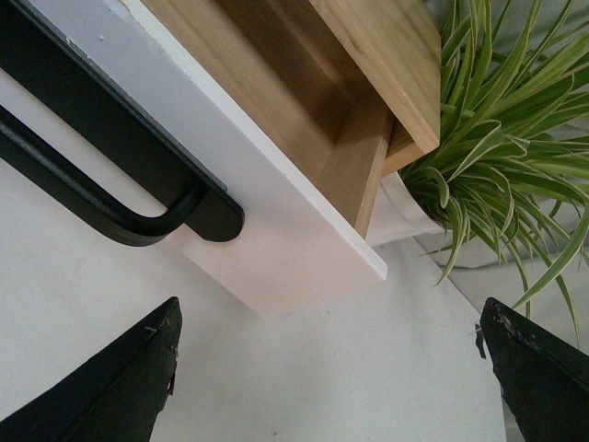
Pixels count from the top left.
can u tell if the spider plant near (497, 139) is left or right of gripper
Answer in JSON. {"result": "right"}
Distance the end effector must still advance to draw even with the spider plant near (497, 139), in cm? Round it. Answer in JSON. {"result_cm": 19}
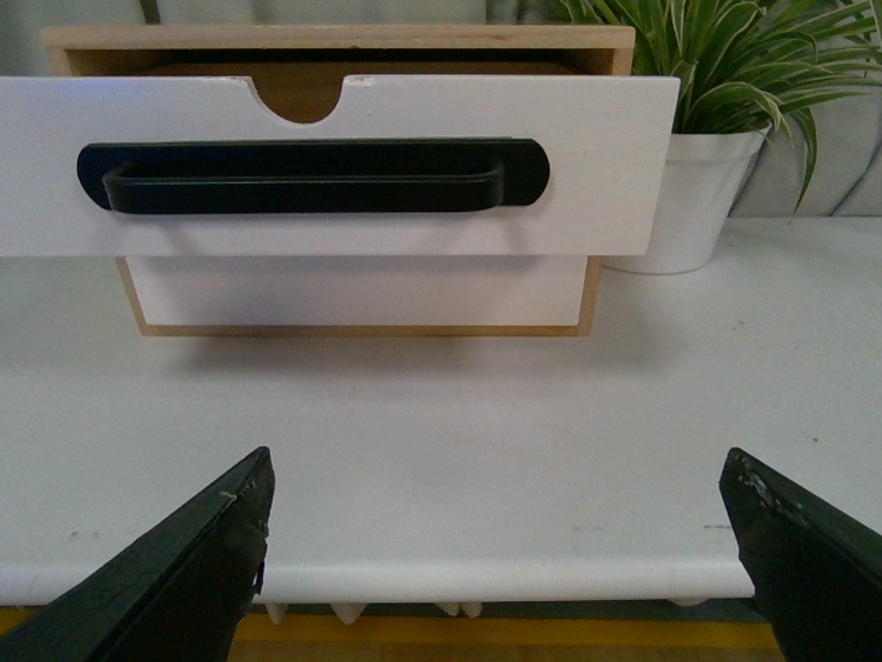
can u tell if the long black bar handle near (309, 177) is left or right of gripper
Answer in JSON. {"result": "left"}
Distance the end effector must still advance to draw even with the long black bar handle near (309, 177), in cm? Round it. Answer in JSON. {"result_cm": 15}
